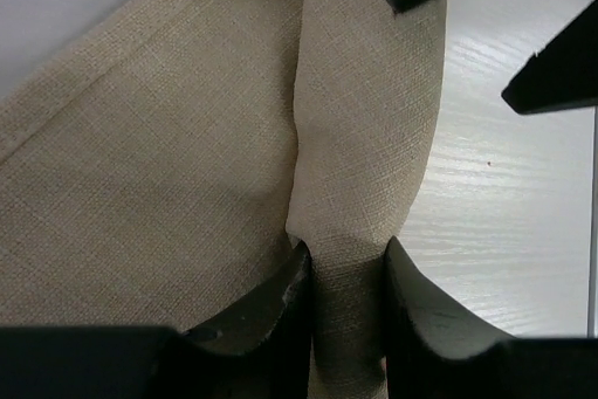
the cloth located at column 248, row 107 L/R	Left
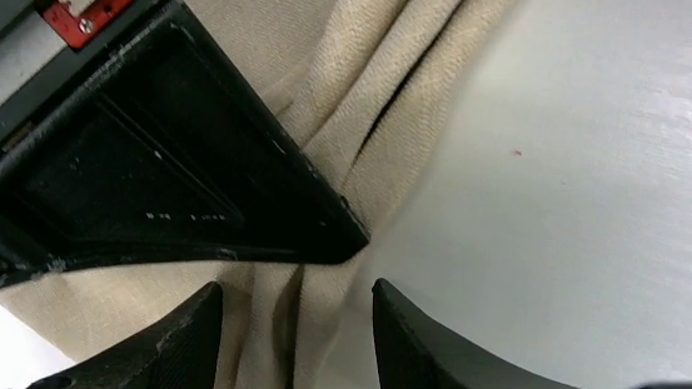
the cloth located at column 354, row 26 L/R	Right
